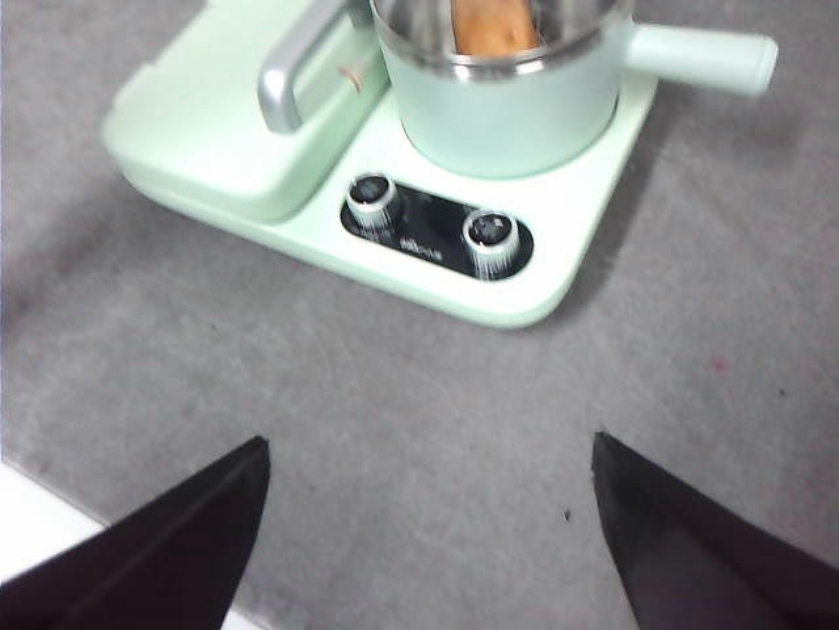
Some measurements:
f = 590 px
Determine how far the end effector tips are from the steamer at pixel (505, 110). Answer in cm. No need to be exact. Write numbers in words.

twenty-seven centimetres

